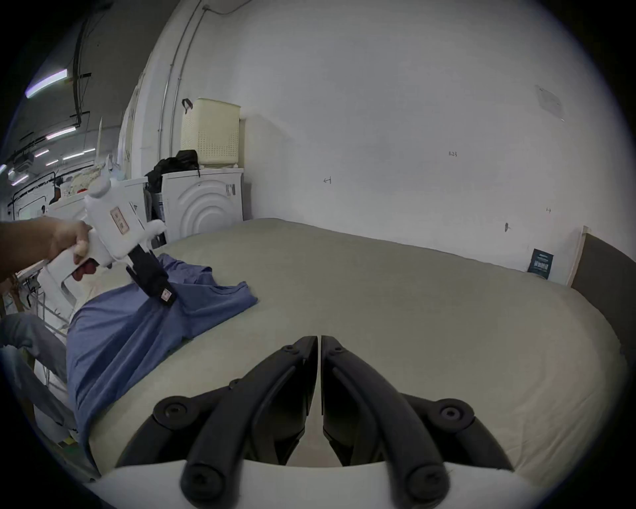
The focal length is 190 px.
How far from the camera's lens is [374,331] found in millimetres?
306

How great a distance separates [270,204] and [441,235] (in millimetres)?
1043

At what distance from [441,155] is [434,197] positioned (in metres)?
0.20

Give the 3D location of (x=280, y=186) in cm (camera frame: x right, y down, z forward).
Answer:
(-23.8, -43.4, 113.4)

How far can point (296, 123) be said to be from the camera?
3.065 feet

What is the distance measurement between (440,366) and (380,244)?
621 millimetres

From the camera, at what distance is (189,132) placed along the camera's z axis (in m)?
0.82

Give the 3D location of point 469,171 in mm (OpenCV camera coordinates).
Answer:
(685, -378, 612)

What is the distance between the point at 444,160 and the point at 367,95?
49.4cm

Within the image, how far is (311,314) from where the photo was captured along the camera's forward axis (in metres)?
0.35

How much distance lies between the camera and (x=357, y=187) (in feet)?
2.98

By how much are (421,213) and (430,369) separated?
753 millimetres

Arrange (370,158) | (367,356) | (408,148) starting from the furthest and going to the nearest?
(370,158) → (408,148) → (367,356)

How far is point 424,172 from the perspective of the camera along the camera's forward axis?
0.73 meters

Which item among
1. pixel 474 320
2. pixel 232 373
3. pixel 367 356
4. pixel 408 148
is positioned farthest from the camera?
pixel 408 148

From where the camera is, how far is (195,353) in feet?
0.76

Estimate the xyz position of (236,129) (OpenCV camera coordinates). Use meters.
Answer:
(-0.571, -0.876, 1.045)

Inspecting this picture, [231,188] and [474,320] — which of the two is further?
[231,188]

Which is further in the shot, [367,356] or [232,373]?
[367,356]

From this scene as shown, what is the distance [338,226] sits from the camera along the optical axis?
1030mm

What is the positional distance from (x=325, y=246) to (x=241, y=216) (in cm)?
76.6

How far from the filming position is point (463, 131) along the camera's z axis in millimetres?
558

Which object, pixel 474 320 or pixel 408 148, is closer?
pixel 474 320
